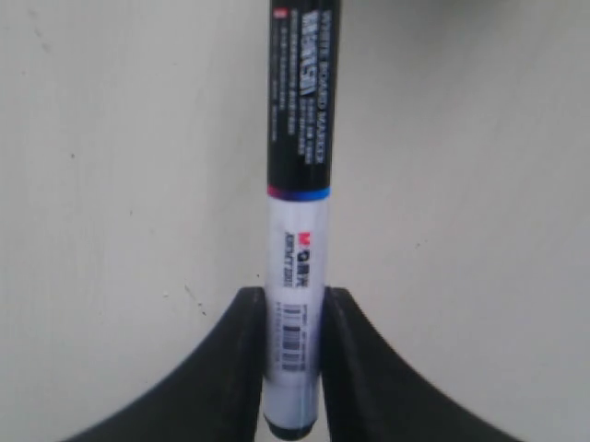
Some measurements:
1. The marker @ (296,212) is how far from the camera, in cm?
9.7 centimetres
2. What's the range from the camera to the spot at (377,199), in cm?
17.2 centimetres
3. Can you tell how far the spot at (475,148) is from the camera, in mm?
156 millimetres
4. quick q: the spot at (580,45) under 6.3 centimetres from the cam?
no
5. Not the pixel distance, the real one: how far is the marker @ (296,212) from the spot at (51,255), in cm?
16.1 centimetres
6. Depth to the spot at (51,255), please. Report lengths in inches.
8.3 inches
